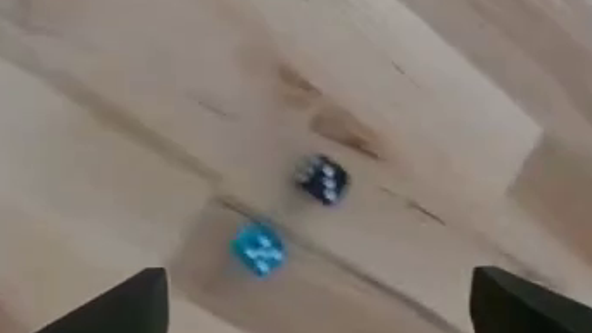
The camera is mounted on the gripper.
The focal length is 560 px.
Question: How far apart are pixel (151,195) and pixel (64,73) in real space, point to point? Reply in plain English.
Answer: My estimate is 4.8 cm.

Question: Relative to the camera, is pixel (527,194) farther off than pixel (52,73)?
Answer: Yes

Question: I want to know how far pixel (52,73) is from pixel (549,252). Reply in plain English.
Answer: My estimate is 21.0 cm.

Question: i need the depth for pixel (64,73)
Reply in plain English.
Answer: Roughly 17.5 cm from the viewpoint.

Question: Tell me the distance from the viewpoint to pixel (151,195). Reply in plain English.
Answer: I'd say 18.8 cm.

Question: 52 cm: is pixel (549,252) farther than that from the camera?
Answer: No

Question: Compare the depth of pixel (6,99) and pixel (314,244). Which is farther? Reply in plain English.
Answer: Looks like pixel (314,244).

